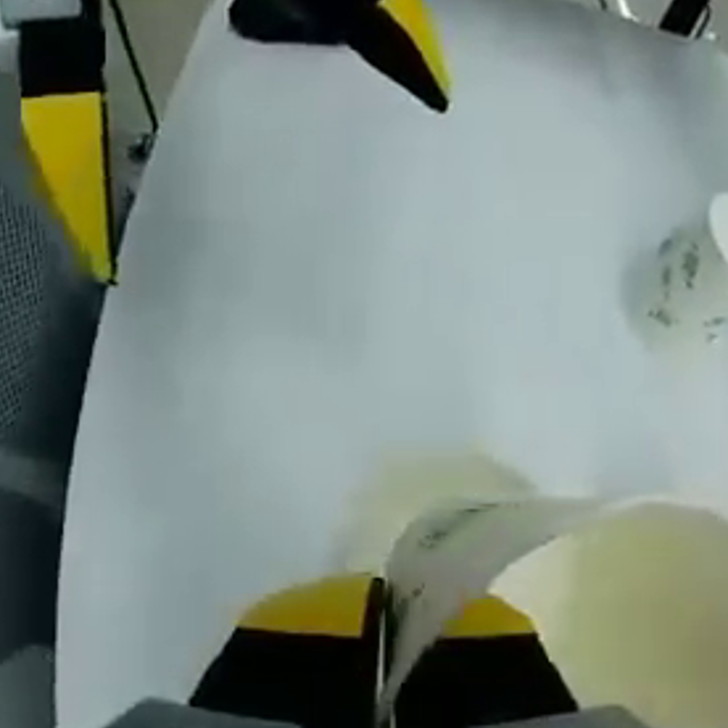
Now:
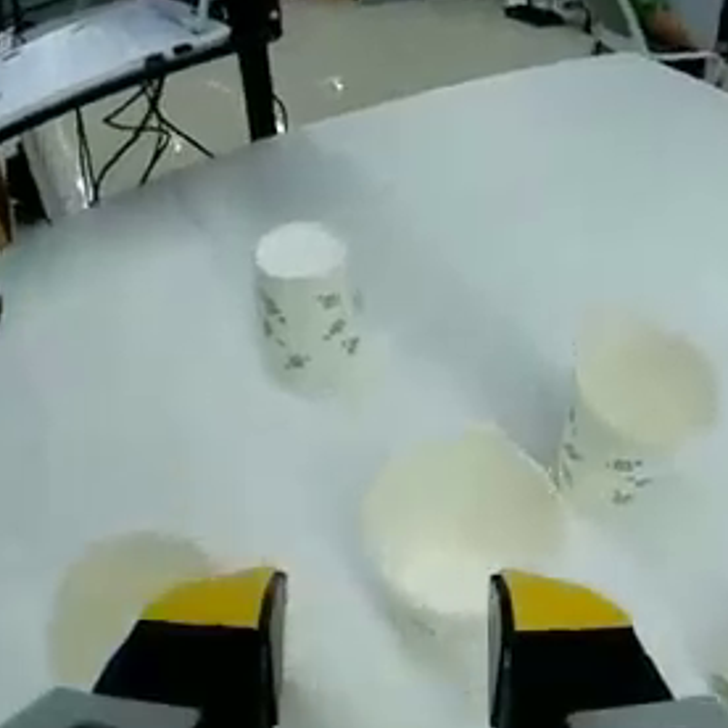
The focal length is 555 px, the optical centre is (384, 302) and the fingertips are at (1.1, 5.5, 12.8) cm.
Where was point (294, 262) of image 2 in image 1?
out of view
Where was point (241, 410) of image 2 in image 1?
[574, 320]
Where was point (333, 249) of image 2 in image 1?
out of view
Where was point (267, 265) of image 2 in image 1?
[717, 233]
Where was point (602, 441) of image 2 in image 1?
out of view
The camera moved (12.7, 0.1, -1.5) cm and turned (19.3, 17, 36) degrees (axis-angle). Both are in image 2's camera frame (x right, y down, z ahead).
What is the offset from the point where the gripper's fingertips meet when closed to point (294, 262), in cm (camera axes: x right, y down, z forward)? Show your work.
Same point in image 1: out of view, so can't triangulate
Depth ~ 29.4 cm
Right of the camera = (x - centre x) * depth / focal length = (294 - 384) * 29.4 / 555 = -4.8 cm
Down from the camera = (y - centre y) * depth / focal length = (262 - 302) * 29.4 / 555 = -2.1 cm
Offset = (right, down, depth) - fingertips = (-4.8, -2.1, 29.4) - (1.1, 5.5, 12.8) = (-5.9, -7.6, 16.6) cm
Between the fingers? no
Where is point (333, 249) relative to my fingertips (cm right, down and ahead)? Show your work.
Same point in image 1: out of view, so can't triangulate
Depth ~ 30.3 cm
Right of the camera = (x - centre x) * depth / focal length = (333 - 384) * 30.3 / 555 = -2.8 cm
Down from the camera = (y - centre y) * depth / focal length = (249 - 302) * 30.3 / 555 = -2.9 cm
Offset = (right, down, depth) - fingertips = (-2.8, -2.9, 30.3) - (1.1, 5.5, 12.8) = (-3.9, -8.4, 17.5) cm
Between the fingers? no
